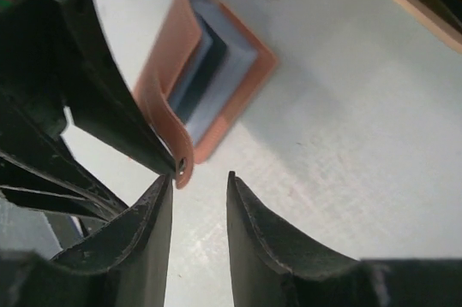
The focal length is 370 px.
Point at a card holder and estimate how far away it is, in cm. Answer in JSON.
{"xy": [177, 44], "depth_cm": 21.4}
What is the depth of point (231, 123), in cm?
25.8
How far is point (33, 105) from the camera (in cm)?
18.8
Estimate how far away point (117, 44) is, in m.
0.33
